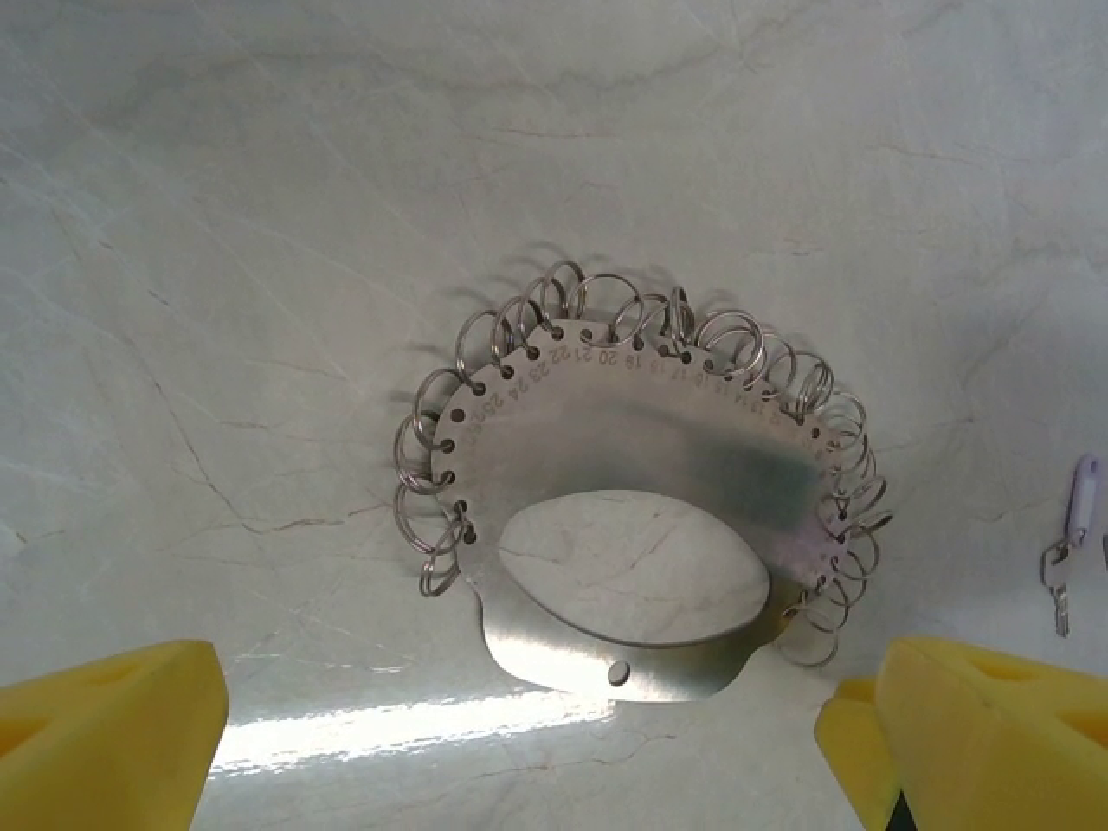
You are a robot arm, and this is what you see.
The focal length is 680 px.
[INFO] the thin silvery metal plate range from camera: 213 mm
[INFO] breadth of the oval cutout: 50 mm
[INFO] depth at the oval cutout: 227 mm
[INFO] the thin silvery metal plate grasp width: 114 mm
